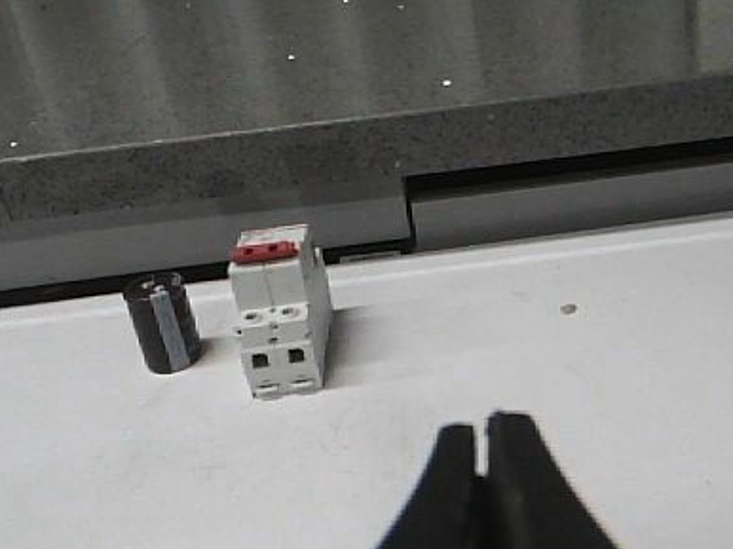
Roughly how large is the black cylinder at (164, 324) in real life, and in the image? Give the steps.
Real size ~ 5.0 cm
Opposite edges: (149, 276), (179, 369)
Size in pixels = sqrt((179 - 149)**2 + (369 - 276)**2) = 98 px
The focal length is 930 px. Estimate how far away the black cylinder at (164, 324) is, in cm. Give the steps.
Distance from the camera = focal length * real size / size in pixels = 930 * 5.0 / 98 = 47.4 cm
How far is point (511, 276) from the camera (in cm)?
54.3
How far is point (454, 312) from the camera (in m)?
0.513
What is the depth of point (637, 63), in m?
0.562
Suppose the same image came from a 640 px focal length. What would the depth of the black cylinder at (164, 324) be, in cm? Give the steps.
Distance from the camera = focal length * real size / size in pixels = 640 * 5.0 / 98 = 32.7 cm
